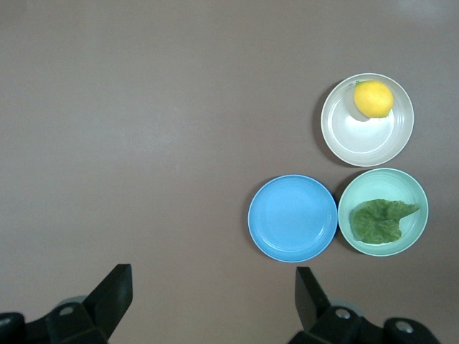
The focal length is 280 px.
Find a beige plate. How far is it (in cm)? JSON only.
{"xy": [361, 140], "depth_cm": 61.0}
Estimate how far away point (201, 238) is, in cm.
64.4
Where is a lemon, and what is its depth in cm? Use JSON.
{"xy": [374, 98], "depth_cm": 56.3}
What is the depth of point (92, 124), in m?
0.63
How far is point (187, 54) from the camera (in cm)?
61.0
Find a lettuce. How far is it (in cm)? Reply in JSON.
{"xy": [381, 221], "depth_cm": 60.7}
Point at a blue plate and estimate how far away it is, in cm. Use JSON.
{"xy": [293, 218], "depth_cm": 63.0}
